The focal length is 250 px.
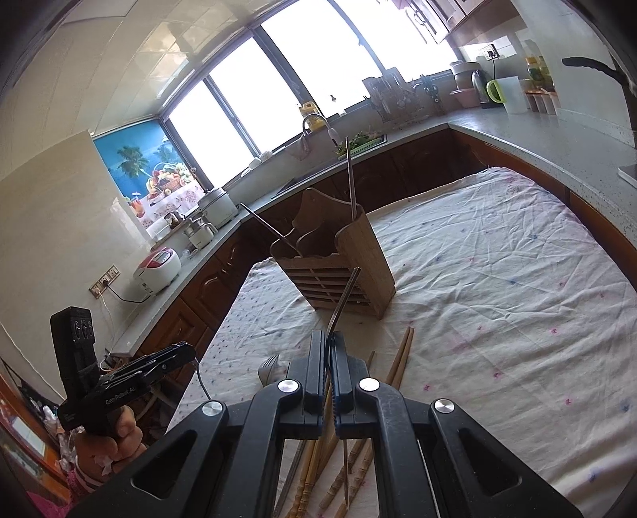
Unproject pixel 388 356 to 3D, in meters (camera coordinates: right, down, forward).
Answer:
(0.078, 0.100, 0.274)

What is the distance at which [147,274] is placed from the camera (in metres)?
1.146

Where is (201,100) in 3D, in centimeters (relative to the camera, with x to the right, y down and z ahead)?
(-117.1, -165.9, 170.5)

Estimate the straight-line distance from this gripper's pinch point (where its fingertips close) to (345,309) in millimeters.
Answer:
243

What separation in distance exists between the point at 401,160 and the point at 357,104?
0.756 meters

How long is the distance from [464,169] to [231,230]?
143.7 centimetres

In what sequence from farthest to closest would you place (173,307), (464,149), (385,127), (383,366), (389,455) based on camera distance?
(385,127) > (173,307) > (464,149) > (383,366) > (389,455)

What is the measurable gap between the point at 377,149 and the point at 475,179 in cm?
78.9

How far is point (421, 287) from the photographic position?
33.4cm

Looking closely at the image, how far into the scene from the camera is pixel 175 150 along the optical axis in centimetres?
194.5

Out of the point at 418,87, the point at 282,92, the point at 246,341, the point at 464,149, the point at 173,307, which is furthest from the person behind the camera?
the point at 282,92

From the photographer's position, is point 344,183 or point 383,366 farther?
point 344,183

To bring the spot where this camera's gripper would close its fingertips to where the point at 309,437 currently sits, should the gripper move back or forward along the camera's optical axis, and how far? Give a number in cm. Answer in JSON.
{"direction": "back", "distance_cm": 6.0}

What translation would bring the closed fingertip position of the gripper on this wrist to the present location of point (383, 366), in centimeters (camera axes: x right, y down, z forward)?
(7.0, 7.3, 13.8)

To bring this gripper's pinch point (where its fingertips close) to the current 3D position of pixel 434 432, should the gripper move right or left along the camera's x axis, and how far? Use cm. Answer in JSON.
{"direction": "right", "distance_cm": 3.3}

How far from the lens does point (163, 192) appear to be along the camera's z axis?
5.757ft

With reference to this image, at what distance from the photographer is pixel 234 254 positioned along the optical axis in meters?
1.477

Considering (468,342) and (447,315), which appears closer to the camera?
(468,342)

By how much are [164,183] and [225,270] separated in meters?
1.235

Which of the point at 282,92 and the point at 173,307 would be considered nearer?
the point at 173,307

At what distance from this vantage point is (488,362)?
196 mm

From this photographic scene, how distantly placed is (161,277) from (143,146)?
4.832 ft

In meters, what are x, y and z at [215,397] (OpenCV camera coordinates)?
(-0.191, 0.220, 0.366)

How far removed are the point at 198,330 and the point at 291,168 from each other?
1.394 metres

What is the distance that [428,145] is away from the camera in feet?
3.416

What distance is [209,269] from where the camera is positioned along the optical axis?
1.285m

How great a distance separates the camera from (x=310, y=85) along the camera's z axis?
1.536 meters
